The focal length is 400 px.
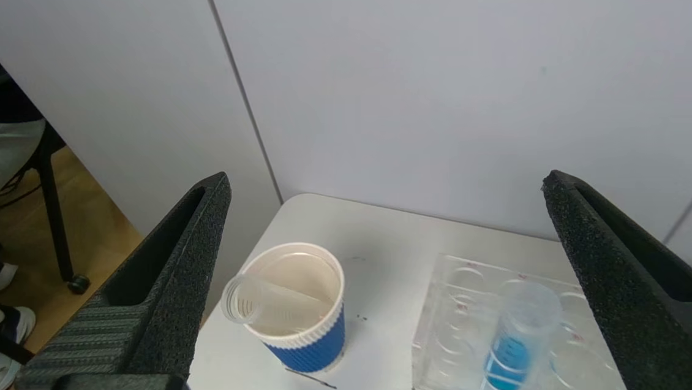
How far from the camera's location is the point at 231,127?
47.1cm

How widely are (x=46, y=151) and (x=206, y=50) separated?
1194 millimetres

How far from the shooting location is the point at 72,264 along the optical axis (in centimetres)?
157.6

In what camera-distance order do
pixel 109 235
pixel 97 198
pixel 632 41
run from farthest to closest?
pixel 97 198 → pixel 109 235 → pixel 632 41

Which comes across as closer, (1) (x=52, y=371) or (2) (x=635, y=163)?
(1) (x=52, y=371)

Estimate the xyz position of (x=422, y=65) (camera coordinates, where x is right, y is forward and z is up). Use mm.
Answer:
(62, 317, 105)

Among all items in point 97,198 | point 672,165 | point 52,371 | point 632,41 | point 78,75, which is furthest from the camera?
point 97,198

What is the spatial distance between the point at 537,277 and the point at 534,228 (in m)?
0.055

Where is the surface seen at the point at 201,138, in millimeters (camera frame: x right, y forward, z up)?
(-186, 514, 73)

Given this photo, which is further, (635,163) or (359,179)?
(359,179)

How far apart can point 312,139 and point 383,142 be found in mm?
83

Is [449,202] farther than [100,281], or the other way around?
[100,281]

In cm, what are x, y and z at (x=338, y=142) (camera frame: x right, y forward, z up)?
(-0.8, 41.9, 5.5)

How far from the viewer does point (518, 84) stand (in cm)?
29.8

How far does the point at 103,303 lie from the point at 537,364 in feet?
1.039

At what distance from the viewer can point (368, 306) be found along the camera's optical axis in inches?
15.12

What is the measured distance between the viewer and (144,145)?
58.3 cm

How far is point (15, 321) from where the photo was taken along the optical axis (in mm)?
1315

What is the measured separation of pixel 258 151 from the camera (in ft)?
1.593

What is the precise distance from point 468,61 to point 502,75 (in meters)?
0.028

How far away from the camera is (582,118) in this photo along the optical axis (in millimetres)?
299

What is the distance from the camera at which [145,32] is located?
40.8 centimetres
